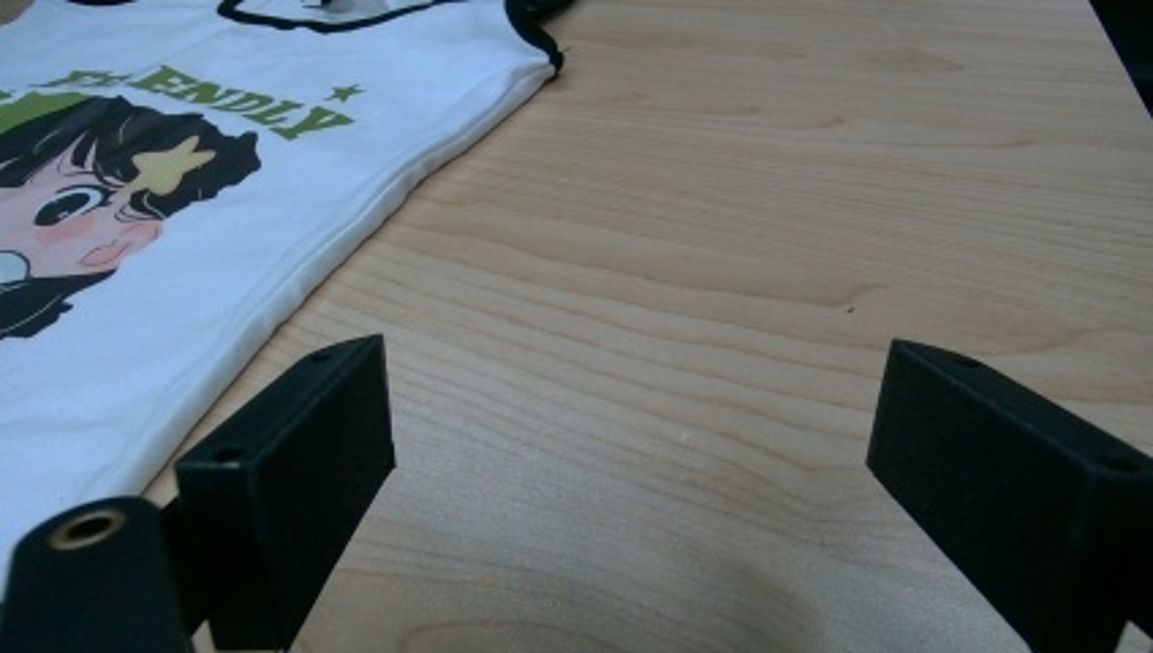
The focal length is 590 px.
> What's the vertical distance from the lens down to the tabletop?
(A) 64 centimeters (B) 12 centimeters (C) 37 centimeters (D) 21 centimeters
B
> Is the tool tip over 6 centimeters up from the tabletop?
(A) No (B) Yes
A
